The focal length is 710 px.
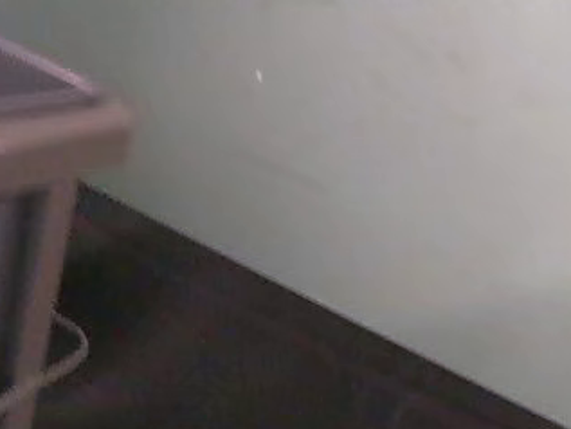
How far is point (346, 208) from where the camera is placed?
29.81 inches

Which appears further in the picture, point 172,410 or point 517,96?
point 517,96

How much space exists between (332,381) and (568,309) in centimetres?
39.7

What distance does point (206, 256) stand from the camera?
0.463 m

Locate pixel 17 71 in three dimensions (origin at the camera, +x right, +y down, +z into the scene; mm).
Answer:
(-76, -41, 210)

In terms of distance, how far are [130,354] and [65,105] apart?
0.199 meters

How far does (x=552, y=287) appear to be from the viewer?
689 mm

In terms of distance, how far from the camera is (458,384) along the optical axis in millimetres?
411

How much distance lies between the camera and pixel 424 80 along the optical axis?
0.685m

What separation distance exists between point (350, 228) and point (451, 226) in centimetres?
11.0

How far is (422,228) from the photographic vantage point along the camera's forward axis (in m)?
0.729

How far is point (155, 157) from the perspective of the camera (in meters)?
0.838

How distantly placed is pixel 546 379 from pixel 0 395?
0.628m

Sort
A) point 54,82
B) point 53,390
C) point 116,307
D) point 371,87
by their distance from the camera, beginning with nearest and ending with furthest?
point 54,82 → point 53,390 → point 116,307 → point 371,87

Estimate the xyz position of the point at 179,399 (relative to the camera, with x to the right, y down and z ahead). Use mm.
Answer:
(-50, 88, 342)

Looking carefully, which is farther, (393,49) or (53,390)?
(393,49)

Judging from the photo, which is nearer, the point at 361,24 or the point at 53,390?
the point at 53,390

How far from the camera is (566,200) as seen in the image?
0.661 meters

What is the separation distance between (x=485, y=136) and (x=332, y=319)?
1.057 feet

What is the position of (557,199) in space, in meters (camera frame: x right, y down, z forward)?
(0.263, -0.015, 0.664)

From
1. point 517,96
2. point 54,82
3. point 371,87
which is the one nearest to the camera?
point 54,82

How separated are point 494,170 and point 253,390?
16.16 inches

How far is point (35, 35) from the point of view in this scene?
33.82 inches
